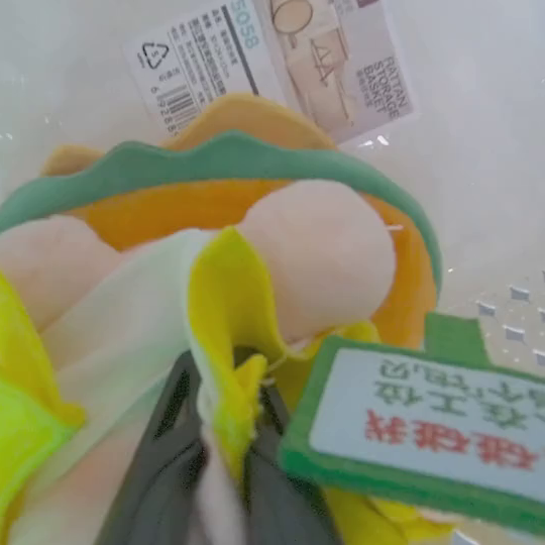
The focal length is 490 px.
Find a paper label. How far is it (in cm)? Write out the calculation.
Pixel: (290, 42)
Edges: (130, 63), (402, 63)
Apparent size = 402 - 130 = 272 px
True size: about 9.6 cm
Distance from the camera = focal length * true size / apparent size = 490 * 9.6 / 272 = 17.3 cm
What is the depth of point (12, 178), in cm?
18.4
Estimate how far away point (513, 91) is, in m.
0.175
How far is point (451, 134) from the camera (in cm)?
17.9
